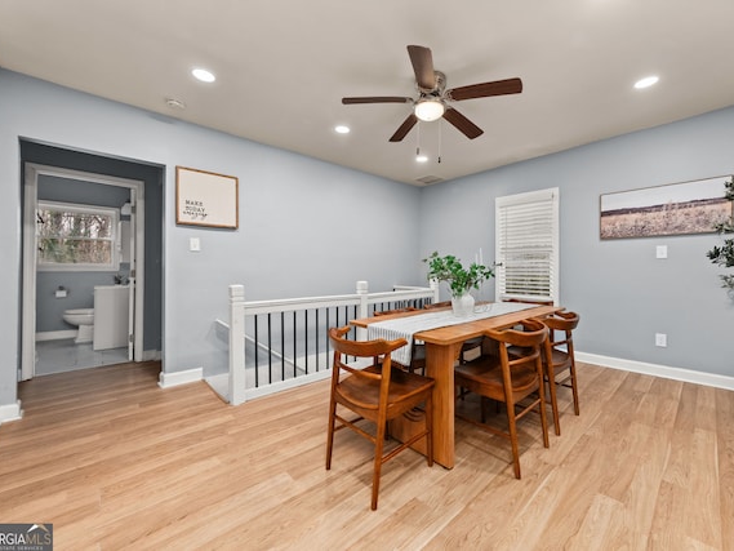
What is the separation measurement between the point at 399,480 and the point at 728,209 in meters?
3.84

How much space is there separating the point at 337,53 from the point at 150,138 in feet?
6.99

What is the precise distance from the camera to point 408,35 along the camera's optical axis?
2.06 metres

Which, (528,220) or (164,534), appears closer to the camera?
(164,534)

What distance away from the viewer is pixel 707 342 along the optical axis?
9.65 feet

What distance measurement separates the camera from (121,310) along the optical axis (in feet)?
16.0

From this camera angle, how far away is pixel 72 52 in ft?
7.75

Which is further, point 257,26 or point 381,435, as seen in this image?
point 257,26

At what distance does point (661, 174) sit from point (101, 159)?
6.45 metres

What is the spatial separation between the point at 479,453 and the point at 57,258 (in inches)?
284

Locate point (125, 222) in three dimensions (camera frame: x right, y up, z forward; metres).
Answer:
(-4.30, 0.95, 5.92)

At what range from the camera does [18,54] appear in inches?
95.2

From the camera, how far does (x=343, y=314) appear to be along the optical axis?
4544mm

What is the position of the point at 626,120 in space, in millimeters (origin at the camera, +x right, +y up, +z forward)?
(2672, 1589, 3097)

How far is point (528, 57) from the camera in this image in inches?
87.4

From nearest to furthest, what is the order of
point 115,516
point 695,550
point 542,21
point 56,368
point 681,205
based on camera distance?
point 695,550 → point 115,516 → point 542,21 → point 681,205 → point 56,368

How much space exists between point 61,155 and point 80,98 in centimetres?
139

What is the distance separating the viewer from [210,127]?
138 inches

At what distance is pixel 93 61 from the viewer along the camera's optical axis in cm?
245

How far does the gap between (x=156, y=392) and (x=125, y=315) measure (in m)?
2.43

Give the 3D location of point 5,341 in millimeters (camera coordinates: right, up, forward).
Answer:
(-2801, -513, 2620)

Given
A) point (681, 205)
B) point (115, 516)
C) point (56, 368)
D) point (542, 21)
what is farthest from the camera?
point (56, 368)

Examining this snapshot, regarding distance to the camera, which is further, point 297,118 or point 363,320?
point 297,118
